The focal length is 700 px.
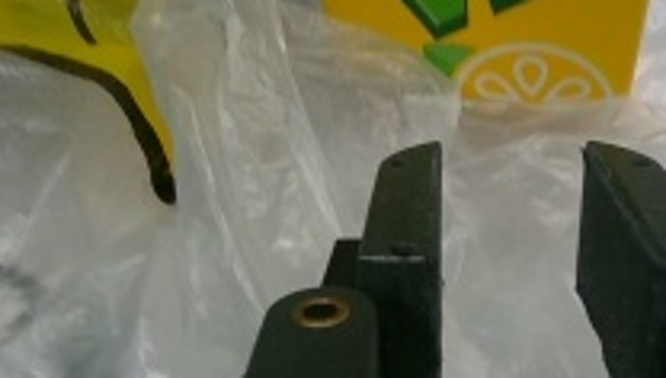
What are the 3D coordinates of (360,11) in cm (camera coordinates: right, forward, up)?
(0.6, 13.8, 3.5)

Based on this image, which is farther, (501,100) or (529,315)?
(501,100)

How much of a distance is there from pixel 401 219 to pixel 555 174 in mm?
75

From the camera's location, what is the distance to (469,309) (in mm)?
134

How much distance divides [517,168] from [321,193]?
1.67 inches

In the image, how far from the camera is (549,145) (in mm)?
149

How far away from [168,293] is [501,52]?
0.080 meters

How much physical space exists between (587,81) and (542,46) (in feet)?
0.044

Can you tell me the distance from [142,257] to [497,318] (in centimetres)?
7.1

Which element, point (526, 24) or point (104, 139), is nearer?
point (526, 24)

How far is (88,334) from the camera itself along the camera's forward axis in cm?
13.5

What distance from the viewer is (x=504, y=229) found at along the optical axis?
0.138m

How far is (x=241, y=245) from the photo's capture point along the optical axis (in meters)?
0.138

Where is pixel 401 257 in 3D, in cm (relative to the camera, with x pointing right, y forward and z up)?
(0.8, 7.5, -0.7)

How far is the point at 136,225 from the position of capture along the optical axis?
0.153m

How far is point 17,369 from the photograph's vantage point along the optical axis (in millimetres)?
134

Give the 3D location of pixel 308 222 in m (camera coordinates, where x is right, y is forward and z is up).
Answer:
(-0.004, 0.139, -0.006)

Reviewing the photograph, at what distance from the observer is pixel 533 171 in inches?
5.78

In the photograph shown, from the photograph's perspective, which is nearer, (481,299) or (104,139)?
(481,299)

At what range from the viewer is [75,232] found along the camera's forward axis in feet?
0.498
